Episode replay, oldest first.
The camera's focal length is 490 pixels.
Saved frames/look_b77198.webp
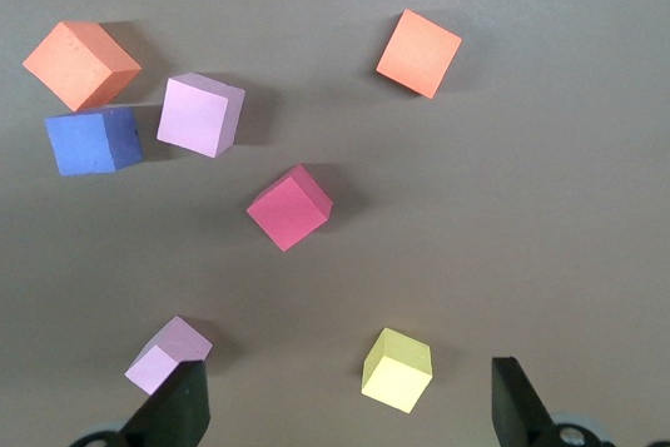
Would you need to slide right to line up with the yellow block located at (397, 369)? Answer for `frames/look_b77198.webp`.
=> yes
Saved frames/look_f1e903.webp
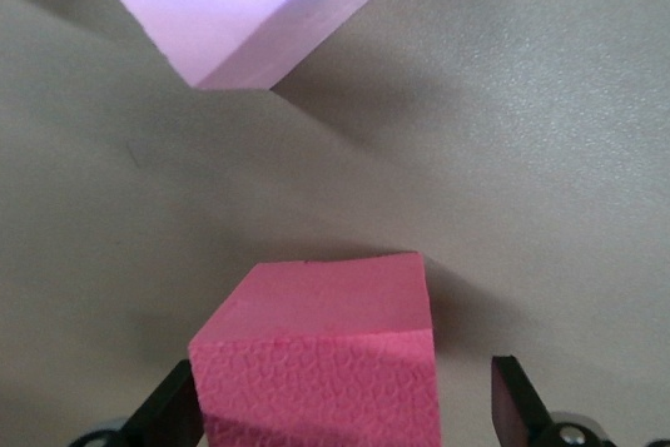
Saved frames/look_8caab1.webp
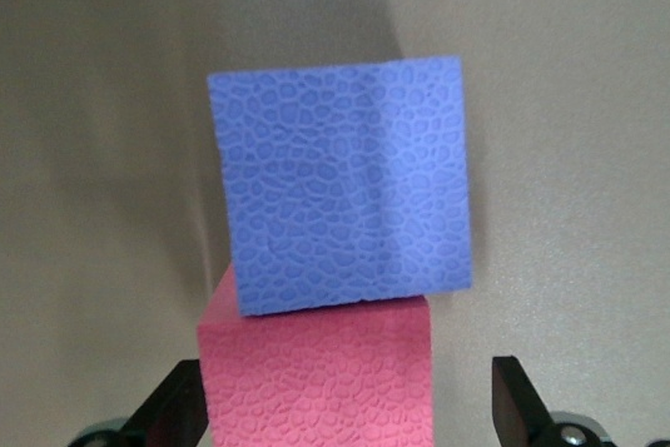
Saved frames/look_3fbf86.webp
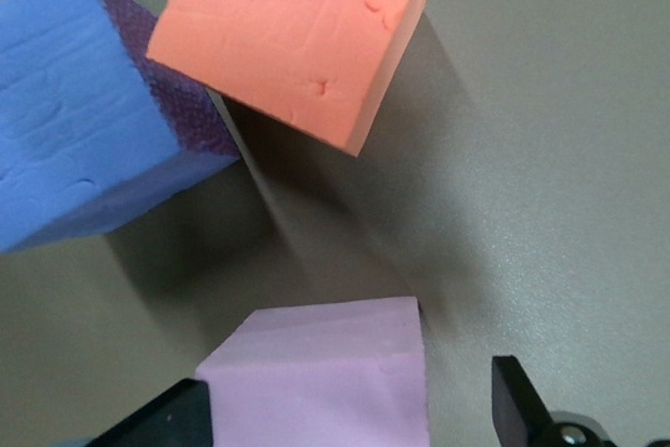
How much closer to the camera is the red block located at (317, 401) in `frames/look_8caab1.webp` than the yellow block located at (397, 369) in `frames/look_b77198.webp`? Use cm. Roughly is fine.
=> 44 cm
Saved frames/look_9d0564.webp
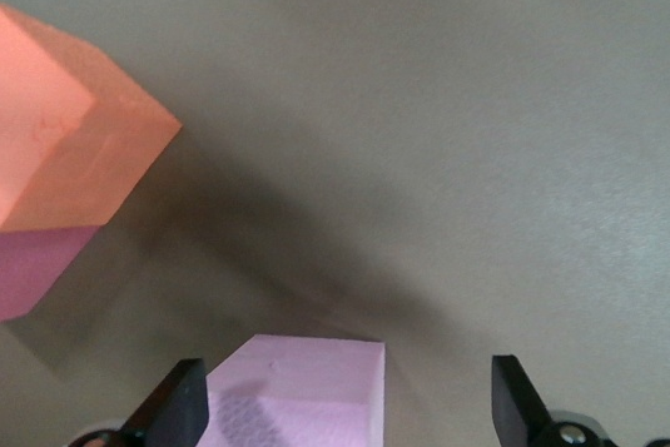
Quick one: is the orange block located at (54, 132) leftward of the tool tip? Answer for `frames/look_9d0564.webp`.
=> yes
